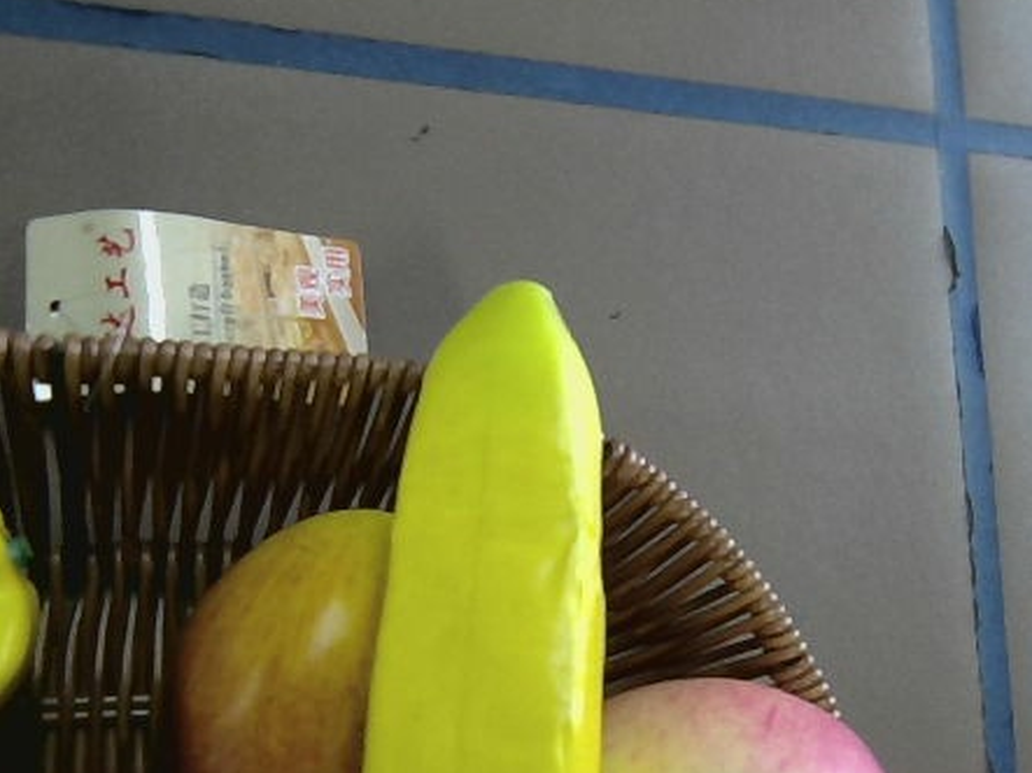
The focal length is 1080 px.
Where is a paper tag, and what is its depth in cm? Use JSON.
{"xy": [133, 273], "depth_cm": 22.9}
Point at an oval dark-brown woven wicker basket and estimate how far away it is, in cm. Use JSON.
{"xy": [143, 462], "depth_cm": 20.7}
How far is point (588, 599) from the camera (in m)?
0.163
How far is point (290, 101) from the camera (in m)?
0.252
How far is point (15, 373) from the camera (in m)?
0.186
